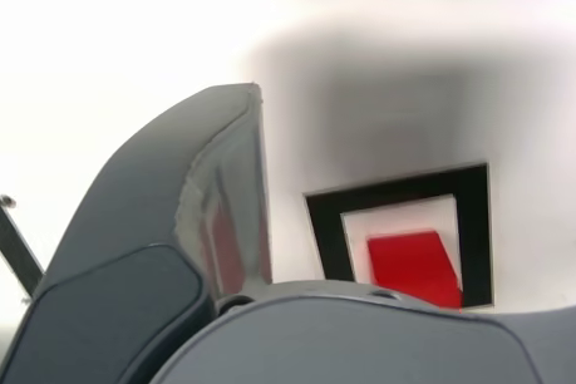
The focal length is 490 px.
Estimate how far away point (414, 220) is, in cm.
27.2
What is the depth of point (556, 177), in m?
0.255
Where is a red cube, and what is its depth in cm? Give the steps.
Pixel: (414, 265)
Opposite edges: (371, 275), (453, 268)
Apparent size = √((453 − 371)² + (275 − 268)²) = 82 px
Actual size ≈ 4.1 cm
Depth = focal length × actual size ÷ apparent size = 490 × 4.1 ÷ 82 = 24.5 cm
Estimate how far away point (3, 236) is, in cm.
29.3
